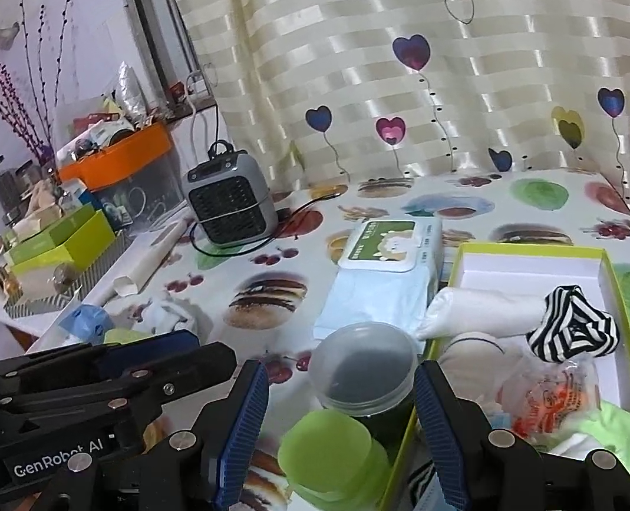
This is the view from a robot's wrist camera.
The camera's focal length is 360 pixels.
**Question:** Please determine whether the point at (310, 286) is closer to the camera than the point at (505, 483). Answer in JSON.
**Answer:** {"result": false}

**Question:** Please determine whether the point at (622, 362) is closer to the camera than the point at (426, 133). Answer in JSON.
**Answer:** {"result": true}

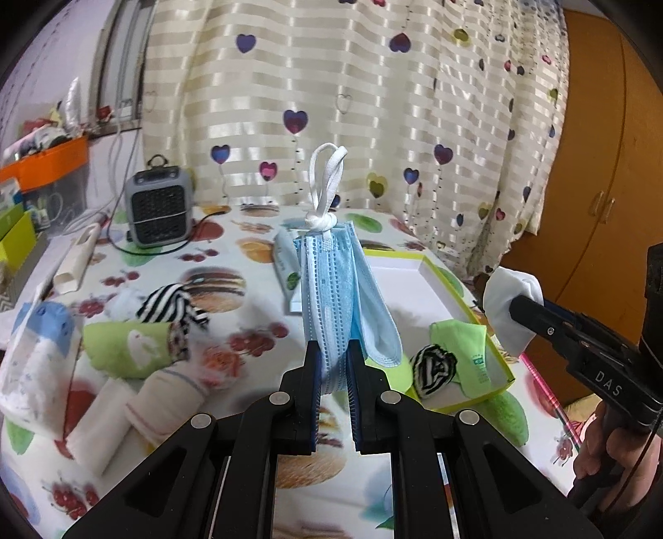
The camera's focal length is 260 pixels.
**Question:** Please determine whether the point at (251, 333) is closer to the camera than the point at (339, 422). Answer in JSON.
**Answer:** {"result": false}

**Question:** Please determine whether the point at (158, 212) is closer to the camera than the point at (145, 360). Answer in JSON.
**Answer:** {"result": false}

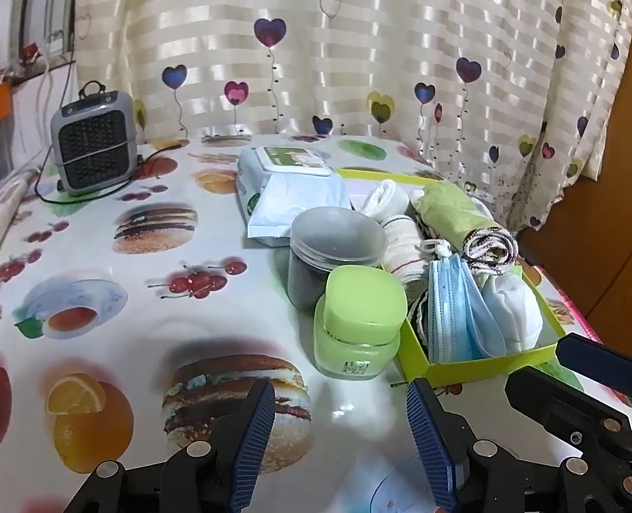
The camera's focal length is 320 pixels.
**Question:** Please determine whether the point at (438, 218) is closer to the camera than the point at (84, 391). Answer in JSON.
**Answer:** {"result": false}

**Question:** Please determine whether the point at (288, 216) is closer to the camera than the point at (144, 315). Answer in JSON.
**Answer:** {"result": false}

